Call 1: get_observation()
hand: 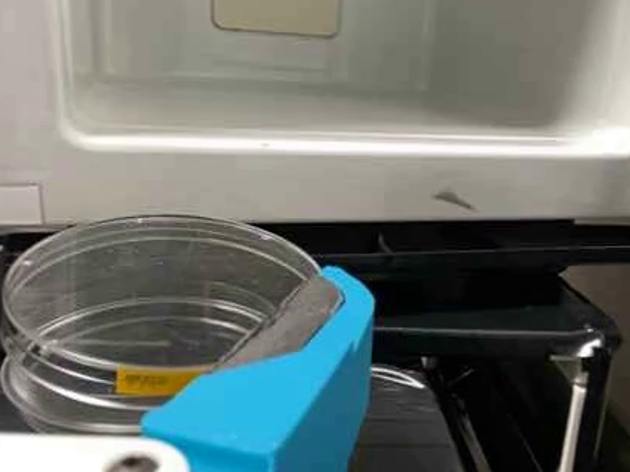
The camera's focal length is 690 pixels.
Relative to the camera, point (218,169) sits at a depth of 28.8 cm.
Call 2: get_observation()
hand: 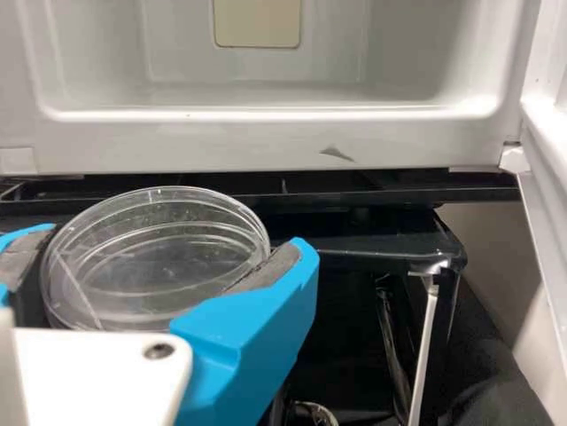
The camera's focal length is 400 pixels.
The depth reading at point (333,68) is 49.4 cm.
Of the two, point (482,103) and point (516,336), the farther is point (516,336).
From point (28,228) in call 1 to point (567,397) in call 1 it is 25.3 cm.
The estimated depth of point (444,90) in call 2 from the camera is 30.6 cm.
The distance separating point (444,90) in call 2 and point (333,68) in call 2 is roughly 21.5 cm.
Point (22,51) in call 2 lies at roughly 20.8 cm from the camera.
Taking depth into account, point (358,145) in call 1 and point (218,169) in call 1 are 6.2 cm apart.
